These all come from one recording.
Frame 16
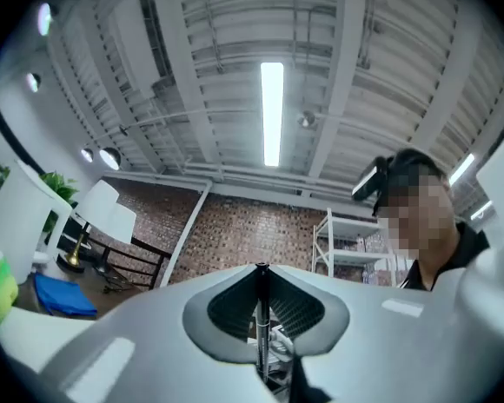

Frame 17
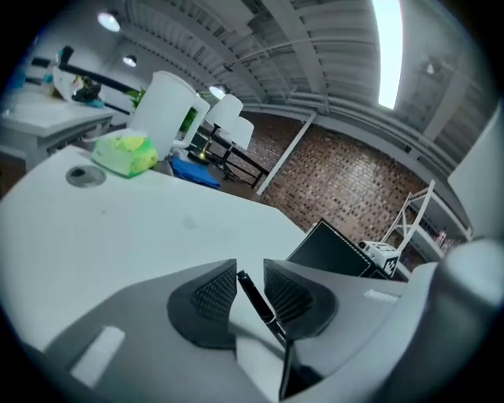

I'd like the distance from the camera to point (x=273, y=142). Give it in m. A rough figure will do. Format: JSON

{"answer_m": 2.6}

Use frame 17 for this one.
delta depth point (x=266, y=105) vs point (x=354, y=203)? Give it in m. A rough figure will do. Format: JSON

{"answer_m": 1.2}

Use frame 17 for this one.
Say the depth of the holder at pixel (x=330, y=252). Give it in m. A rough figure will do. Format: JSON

{"answer_m": 0.1}

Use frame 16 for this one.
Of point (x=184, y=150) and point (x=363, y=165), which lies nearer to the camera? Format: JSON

{"answer": "point (x=363, y=165)"}

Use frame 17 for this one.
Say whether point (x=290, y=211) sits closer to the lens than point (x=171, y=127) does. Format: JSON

{"answer": false}

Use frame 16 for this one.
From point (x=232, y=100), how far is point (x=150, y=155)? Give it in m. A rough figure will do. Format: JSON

{"answer_m": 2.6}

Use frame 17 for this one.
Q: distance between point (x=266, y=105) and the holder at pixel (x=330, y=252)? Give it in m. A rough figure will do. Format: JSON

{"answer_m": 3.8}

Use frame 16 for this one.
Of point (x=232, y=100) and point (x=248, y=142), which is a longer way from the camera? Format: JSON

{"answer": "point (x=248, y=142)"}

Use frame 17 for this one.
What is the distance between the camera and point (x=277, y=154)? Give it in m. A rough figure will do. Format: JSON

{"answer_m": 2.5}

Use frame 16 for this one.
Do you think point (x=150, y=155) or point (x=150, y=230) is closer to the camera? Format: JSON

{"answer": "point (x=150, y=230)"}

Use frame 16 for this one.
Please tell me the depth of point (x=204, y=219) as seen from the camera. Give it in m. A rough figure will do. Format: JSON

{"answer_m": 2.4}

